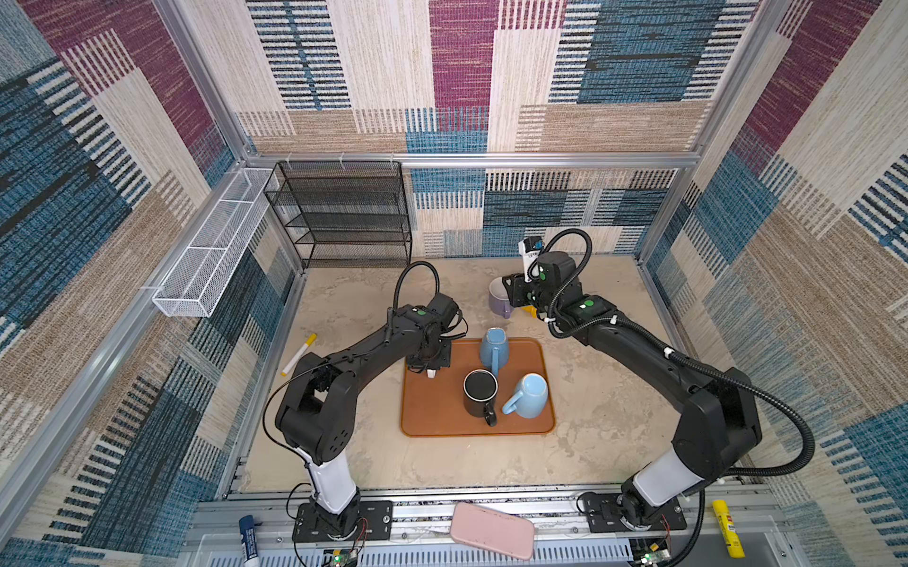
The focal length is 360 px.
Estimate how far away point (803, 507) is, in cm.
70.9
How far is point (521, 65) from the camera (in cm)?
80.1
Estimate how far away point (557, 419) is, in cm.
88.5
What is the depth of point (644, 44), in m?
0.77
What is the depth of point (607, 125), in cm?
92.1
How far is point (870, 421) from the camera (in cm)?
58.3
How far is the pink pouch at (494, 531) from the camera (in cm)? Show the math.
Real span ≈ 17.2 cm
Endpoints: (451, 519), (536, 543)
Apparent span = sqrt((536 - 451)^2 + (543 - 519)^2) = 88 px
Distance = focal length * real span / apparent span = 360 * 17.2 / 88 = 70.4 cm
